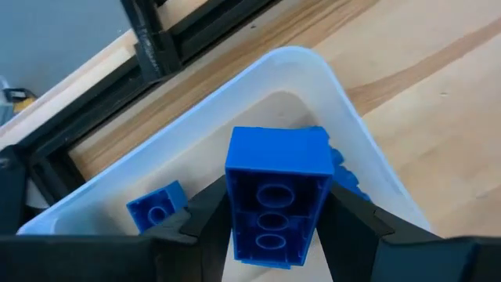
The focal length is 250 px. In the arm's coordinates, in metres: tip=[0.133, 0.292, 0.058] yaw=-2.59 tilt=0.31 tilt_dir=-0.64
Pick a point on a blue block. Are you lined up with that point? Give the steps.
Blue block: at (275, 195)
Where the gripper would land: (275, 187)
Offset right in the picture ≈ 0.001 m
Offset up in the picture ≈ 0.003 m
Picture right, in the arm's axes = (cos(yaw), sin(yaw)) = (cos(-2.59), sin(-2.59)) = (-0.852, -0.524)
Picture up, in the arm's axes = (-sin(yaw), cos(yaw)) = (0.524, -0.852)
Move = offset right × picture right + offset up × picture up = 0.001 × (-0.852, -0.524) + 0.003 × (0.524, -0.852) = (0.001, -0.003) m
Target = tip + move = (0.133, 0.292) + (0.001, -0.003) = (0.134, 0.289) m
Length of the move = √(0.001² + (-0.003)²) = 0.003 m
Lined up (within 0.02 m)? 0.003 < 0.02, so yes
